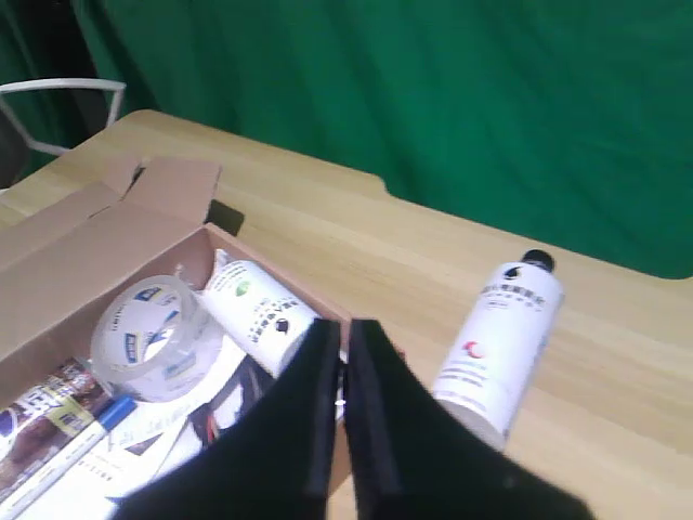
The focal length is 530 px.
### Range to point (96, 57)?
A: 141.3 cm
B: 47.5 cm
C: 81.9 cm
A: 141.3 cm

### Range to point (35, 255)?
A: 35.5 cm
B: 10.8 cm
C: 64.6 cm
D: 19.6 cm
C: 64.6 cm

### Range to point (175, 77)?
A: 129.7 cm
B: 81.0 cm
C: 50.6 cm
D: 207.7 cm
A: 129.7 cm

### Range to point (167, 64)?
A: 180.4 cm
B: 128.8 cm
B: 128.8 cm

